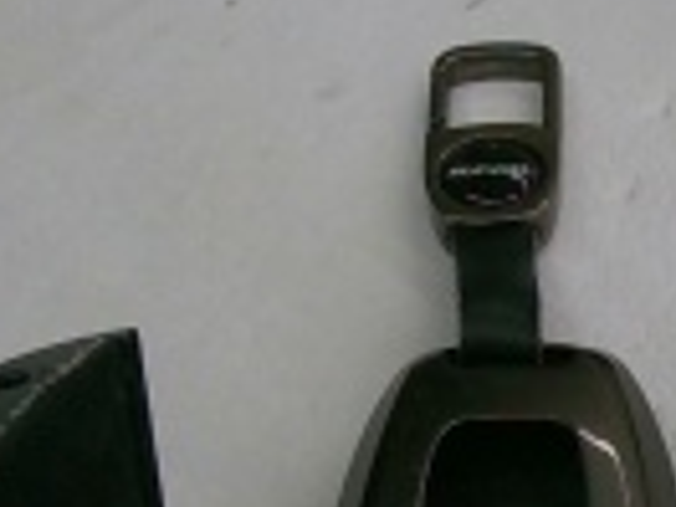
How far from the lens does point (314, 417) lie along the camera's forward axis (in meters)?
0.152

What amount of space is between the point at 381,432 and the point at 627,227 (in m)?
0.056

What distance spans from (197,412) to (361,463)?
34 millimetres

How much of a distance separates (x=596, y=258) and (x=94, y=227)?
0.077 metres

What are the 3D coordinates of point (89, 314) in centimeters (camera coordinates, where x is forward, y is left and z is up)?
(16.9, 3.4, -0.9)

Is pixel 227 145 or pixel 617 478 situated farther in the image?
pixel 227 145

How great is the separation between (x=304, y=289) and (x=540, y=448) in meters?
0.052

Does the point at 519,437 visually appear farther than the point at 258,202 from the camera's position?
No

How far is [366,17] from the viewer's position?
20.2cm

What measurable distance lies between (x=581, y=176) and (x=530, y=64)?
0.023 metres

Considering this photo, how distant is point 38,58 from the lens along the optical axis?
0.208 m

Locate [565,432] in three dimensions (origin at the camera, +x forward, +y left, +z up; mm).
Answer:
(125, -26, -21)

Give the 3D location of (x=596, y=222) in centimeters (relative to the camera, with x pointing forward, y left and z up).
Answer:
(16.4, -3.9, 0.5)

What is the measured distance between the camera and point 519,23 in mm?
195

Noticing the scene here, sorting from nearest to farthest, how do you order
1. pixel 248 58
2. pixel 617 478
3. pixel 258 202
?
pixel 617 478 < pixel 258 202 < pixel 248 58

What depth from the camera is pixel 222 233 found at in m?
0.175

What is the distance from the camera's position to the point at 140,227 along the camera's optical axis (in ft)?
0.587

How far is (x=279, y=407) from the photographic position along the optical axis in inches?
6.06

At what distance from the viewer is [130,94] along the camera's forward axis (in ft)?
0.651

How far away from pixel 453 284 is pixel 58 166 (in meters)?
0.069

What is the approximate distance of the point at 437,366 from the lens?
13.4cm

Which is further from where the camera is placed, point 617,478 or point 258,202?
point 258,202

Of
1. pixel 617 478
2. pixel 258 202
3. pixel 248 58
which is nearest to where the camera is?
pixel 617 478
